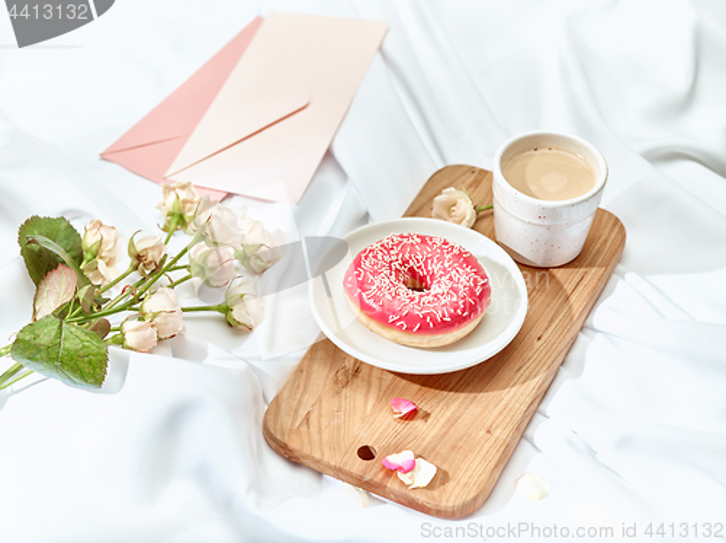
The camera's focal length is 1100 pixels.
camera to the pink frosted donut distance pls
I need it in mm. Digits only.
=> 722
How much distance separates the camera from the white ceramic plate in mm? Digits only.
=> 679
I need to know if the pink envelope near [279, 108] is closer than 590 mm to the camera.
=> no
Of the white ceramic mug and the spot at pixel [285, 106], which sits deeper in the scene?
=> spot at pixel [285, 106]
Depth estimate for the wooden serving board, please. I need it in mm. Digits only.
=> 666
Please tell me the depth of the spot at pixel [585, 291] as seen from the camera. I need it in mm. Digits only.
=> 731
Quick check: how far is the spot at pixel [198, 352] from the pink envelope near [279, 108] in mm? Digits only.
=> 236
What's the depth to the spot at pixel [263, 279] in mm? Digits only.
=> 725
